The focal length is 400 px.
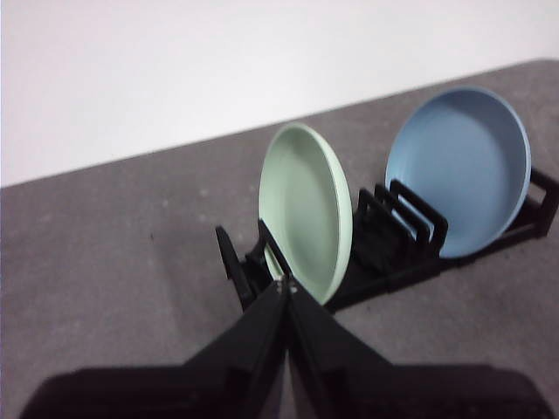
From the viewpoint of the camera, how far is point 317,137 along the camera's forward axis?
0.378 m

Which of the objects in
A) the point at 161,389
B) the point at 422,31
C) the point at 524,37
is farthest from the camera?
the point at 524,37

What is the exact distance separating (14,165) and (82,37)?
10.41 inches

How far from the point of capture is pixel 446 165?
0.507m

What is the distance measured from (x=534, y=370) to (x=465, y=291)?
105 mm

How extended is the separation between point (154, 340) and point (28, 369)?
132 millimetres

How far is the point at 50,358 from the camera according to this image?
432 mm

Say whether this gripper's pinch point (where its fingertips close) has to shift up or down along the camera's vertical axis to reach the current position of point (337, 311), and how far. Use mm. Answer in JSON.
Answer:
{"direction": "down", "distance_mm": 88}

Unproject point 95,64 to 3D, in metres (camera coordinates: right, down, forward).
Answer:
(-0.327, -0.251, 0.685)

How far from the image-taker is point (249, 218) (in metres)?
0.602

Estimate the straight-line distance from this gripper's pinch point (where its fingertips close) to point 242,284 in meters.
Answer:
0.273

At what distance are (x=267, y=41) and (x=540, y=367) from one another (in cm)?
67.6

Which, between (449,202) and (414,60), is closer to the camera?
(449,202)

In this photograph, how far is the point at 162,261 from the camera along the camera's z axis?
1.775ft

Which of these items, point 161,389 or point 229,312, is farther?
point 229,312

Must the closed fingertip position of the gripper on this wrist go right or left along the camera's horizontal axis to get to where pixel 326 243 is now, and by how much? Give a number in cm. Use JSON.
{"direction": "right", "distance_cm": 4.1}

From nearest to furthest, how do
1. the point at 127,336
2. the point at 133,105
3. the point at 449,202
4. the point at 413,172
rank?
1. the point at 127,336
2. the point at 449,202
3. the point at 413,172
4. the point at 133,105

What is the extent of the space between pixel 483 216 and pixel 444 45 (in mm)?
624

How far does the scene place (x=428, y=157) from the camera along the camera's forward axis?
0.526 m

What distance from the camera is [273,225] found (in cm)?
50.1

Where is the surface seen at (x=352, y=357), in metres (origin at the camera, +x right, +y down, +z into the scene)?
(0.013, 0.030, 0.081)

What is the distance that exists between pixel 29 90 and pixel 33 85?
11 mm

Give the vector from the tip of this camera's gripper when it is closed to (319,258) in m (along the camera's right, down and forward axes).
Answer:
(0.035, 0.025, 0.289)

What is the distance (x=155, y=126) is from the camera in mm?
778

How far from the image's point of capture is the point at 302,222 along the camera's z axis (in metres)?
0.456

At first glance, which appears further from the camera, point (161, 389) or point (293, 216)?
point (293, 216)

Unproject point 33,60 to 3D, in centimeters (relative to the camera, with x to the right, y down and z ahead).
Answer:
(-41.3, -24.5, 65.0)
